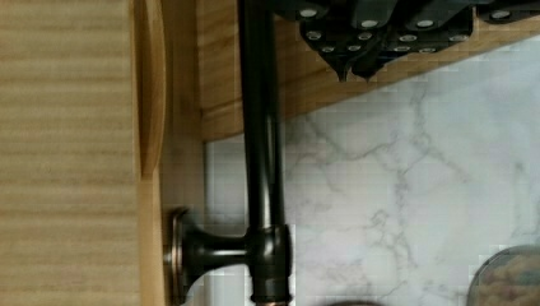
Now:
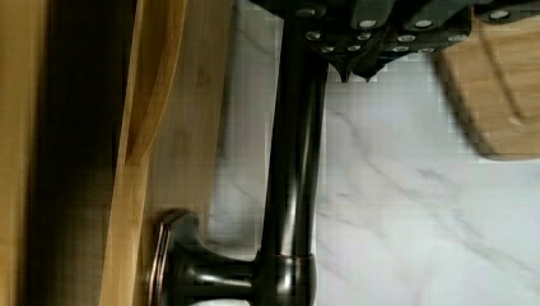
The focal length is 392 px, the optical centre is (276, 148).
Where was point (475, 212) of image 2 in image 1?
hidden
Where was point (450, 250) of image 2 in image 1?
hidden
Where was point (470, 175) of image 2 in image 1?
hidden
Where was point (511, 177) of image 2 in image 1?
[215, 154]
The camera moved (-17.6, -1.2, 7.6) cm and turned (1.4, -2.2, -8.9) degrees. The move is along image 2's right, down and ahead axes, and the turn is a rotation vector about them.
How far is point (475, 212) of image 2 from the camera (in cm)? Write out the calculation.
Same point in image 1: hidden, so can't triangulate
Depth ~ 23.4 cm
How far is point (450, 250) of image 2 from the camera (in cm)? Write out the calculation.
Same point in image 1: hidden, so can't triangulate
Depth ~ 23.4 cm
